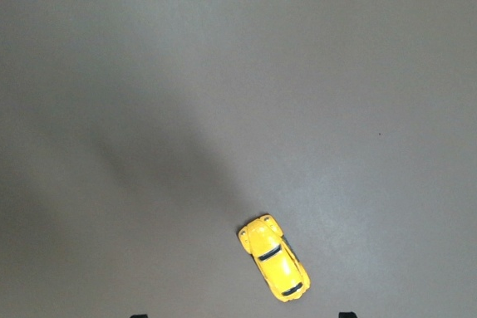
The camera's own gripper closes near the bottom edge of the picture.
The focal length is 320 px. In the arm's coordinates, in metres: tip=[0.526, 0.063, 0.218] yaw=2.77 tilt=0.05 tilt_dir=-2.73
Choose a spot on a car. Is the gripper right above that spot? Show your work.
Car: pixel (263, 240)
Where the gripper would land: (249, 240)
Error right in the picture ≈ 0.015 m
Error up in the picture ≈ 0.000 m
Picture right, in the arm's axes = (cos(yaw), sin(yaw)) = (cos(2.77), sin(2.77)) = (-0.932, 0.363)
Picture up, in the arm's axes = (-sin(yaw), cos(yaw)) = (-0.363, -0.932)
Move = error right × picture right + error up × picture up = 0.015 × (-0.932, 0.363) + 0.000 × (-0.363, -0.932) = (-0.014, 0.005) m
New position = tip + move = (0.526, 0.063) + (-0.014, 0.005) = (0.512, 0.068) m
Length of the move = √((-0.014)² + 0.005²) = 0.015 m
Lined up (within 0.02 m)? 0.015 < 0.02, so yes
